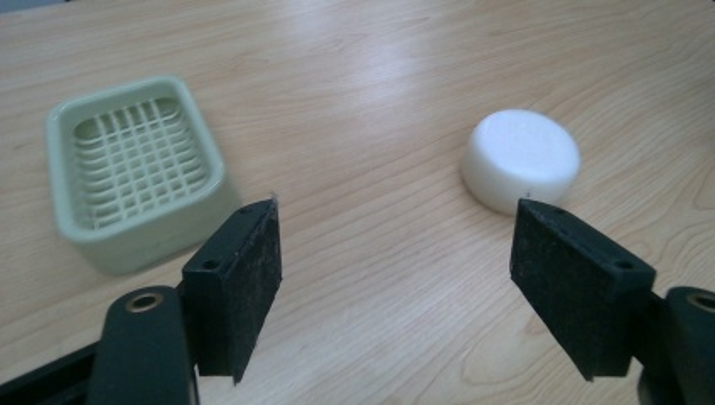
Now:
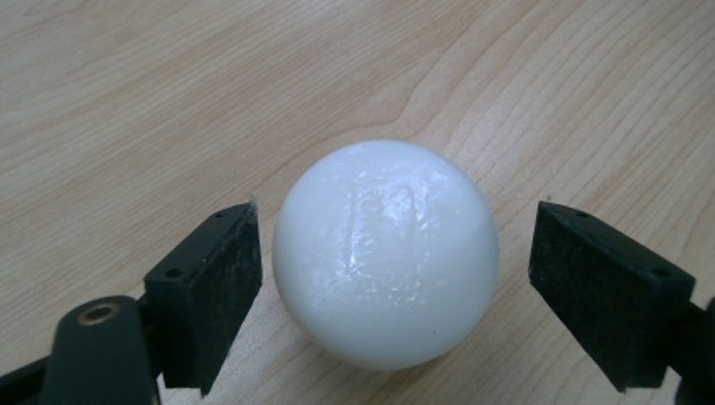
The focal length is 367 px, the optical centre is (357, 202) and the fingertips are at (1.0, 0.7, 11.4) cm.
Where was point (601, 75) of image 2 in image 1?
[625, 122]
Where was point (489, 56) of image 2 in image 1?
[562, 105]
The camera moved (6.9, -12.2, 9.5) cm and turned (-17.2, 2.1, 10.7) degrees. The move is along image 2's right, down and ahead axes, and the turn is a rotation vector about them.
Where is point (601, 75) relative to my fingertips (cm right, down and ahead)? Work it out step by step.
In image 1: (625, 122)
Lens distortion: small
Without the rotation = (625, 122) rotated by (17.2, -2.1, -10.7) degrees = (609, -57)
Parallax in y = -57 - 75 = -132 px
Pixels from centre = -57 - 202 = -259 px
Depth = (focal length * move down - pixels from centre * move ahead) / parallax = (367 * (-12.2) - (-259) * 9.5) / (-132) = (-4477.4 - (-2460.5)) / (-132) = -2016.9 / (-132) = 15.3 cm
Right of the camera ≈ 10.3 cm
Down from the camera ≈ -5.4 cm
Offset = (right, down, depth) - fingertips = (10.3, -5.4, 15.3) - (1.0, 0.7, 11.4) = (9.3, -6.1, 3.9) cm
Between the fingers? no
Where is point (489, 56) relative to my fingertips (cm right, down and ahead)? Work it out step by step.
In image 1: (562, 105)
Lens distortion: small
Without the rotation = (562, 105) rotated by (17.2, -2.1, -10.7) degrees = (540, -66)
Parallax in y = -66 - 56 = -122 px
Pixels from centre = -66 - 202 = -268 px
Depth = (focal length * move down - pixels from centre * move ahead) / parallax = (367 * (-12.2) - (-268) * 9.5) / (-122) = (-4477.4 - (-2546)) / (-122) = -1931.4 / (-122) = 15.8 cm
Right of the camera = (x - centre x) * depth / focal length = (489 - 357) * 15.8 / 367 = 5.7 cm
Down from the camera = (y - centre y) * depth / focal length = (56 - 202) * 15.8 / 367 = -6.3 cm
Offset = (right, down, depth) - fingertips = (5.7, -6.3, 15.8) - (1.0, 0.7, 11.4) = (4.7, -7.0, 4.4) cm
Between the fingers? no
